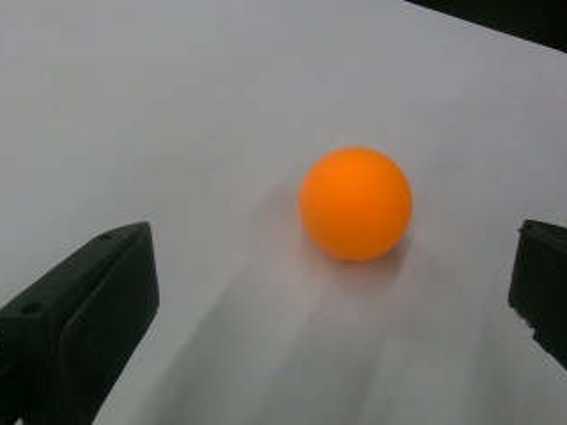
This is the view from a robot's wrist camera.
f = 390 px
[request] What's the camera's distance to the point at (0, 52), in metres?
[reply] 0.214m.
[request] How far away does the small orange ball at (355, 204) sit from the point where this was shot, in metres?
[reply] 0.121m.
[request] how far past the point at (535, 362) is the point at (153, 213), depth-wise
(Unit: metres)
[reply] 0.027m.
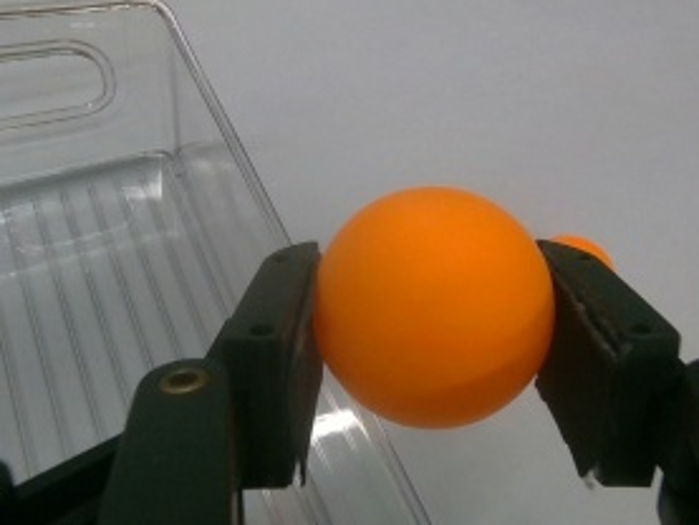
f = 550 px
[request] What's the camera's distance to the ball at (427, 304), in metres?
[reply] 0.066m.
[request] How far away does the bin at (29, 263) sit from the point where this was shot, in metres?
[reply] 0.203m.
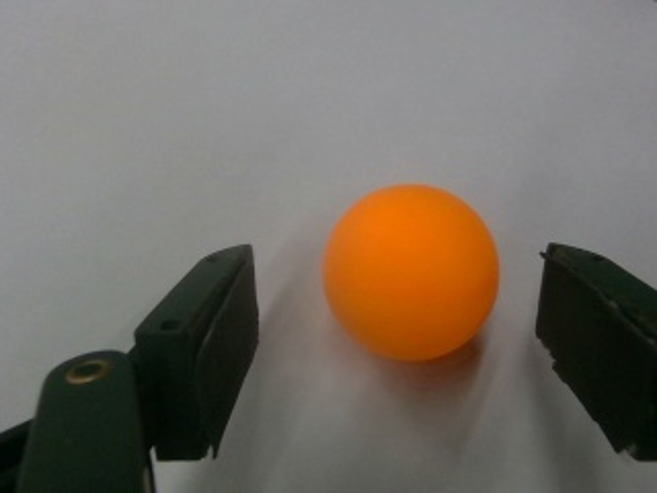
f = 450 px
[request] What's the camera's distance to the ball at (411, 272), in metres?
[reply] 0.086m.
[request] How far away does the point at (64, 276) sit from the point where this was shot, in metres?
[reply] 0.123m.
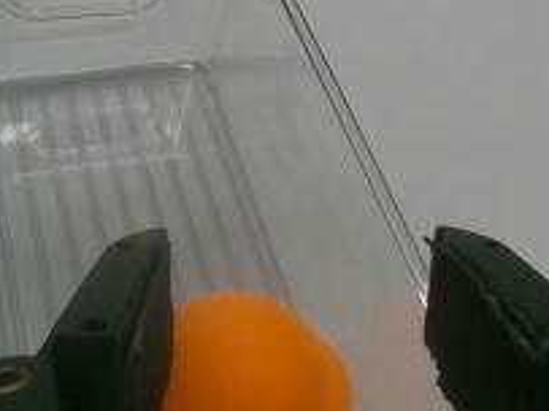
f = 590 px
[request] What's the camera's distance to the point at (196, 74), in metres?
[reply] 0.239m.
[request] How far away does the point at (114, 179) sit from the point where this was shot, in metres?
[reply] 0.207m.
